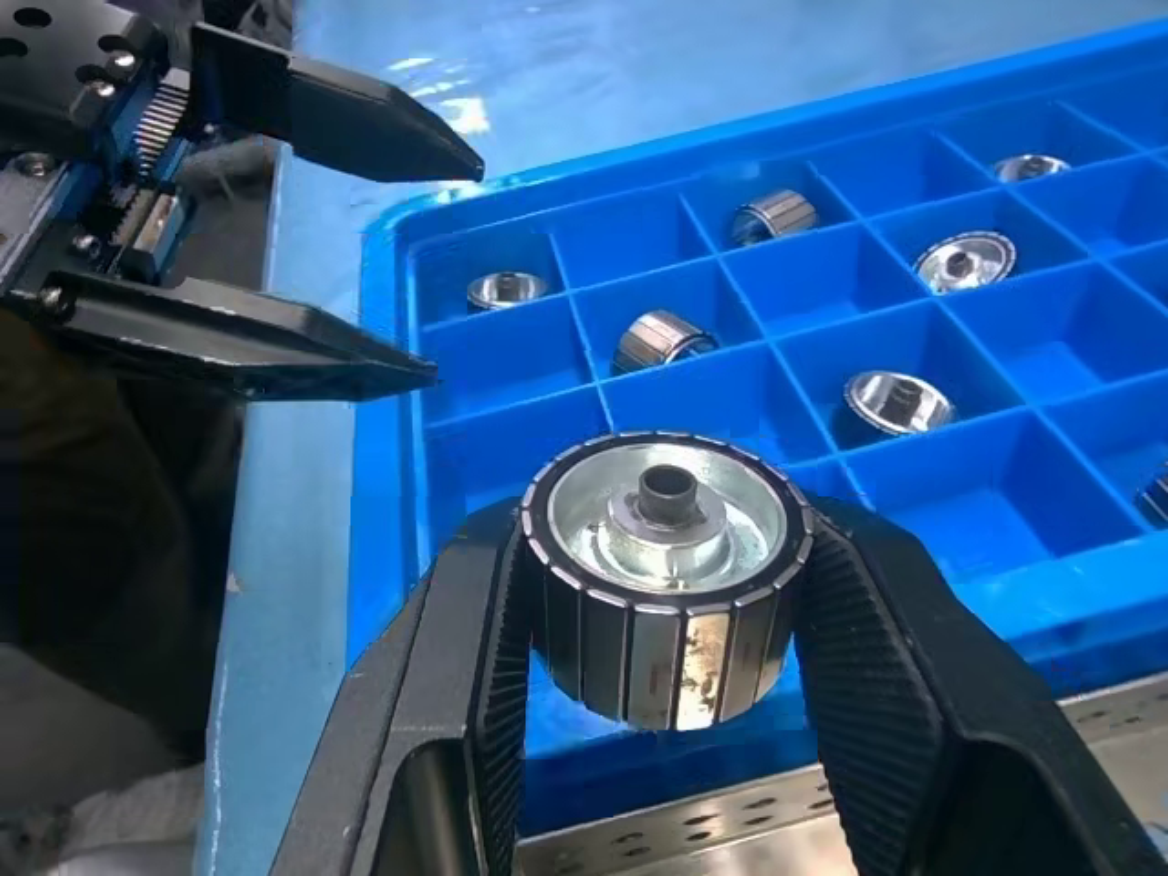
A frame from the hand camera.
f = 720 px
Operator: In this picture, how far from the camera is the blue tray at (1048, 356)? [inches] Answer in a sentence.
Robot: The blue tray at (1048, 356) is at a depth of 9.4in.
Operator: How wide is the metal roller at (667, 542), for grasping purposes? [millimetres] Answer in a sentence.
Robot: The real width of the metal roller at (667, 542) is roughly 31mm.
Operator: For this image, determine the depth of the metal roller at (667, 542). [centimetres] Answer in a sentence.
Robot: Measured from the camera, the metal roller at (667, 542) is 8.1cm away.
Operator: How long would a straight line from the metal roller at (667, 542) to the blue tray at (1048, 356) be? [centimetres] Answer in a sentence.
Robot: The actual distance between the metal roller at (667, 542) and the blue tray at (1048, 356) is close to 22.1cm.
